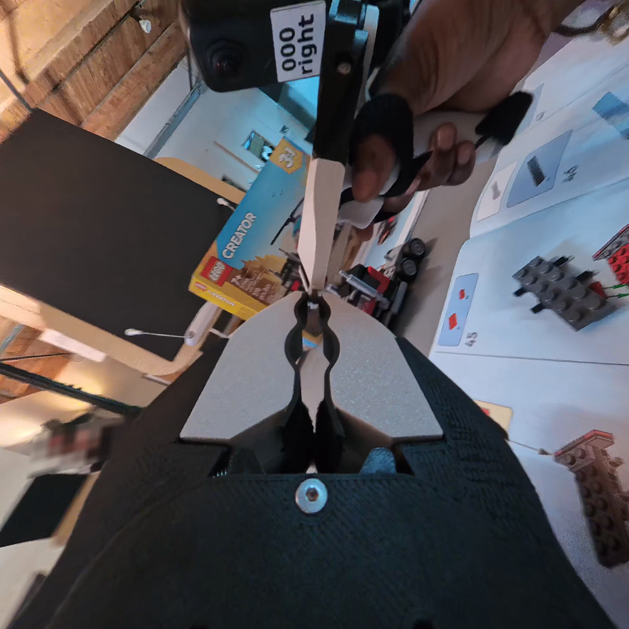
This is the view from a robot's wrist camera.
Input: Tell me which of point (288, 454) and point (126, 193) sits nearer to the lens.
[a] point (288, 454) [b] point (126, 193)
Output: [a]
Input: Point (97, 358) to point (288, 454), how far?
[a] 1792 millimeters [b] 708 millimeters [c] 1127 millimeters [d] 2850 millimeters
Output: [d]
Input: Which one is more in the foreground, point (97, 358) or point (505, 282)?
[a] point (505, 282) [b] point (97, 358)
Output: [a]
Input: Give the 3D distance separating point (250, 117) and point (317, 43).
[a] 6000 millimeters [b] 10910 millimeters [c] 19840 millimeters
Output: [a]
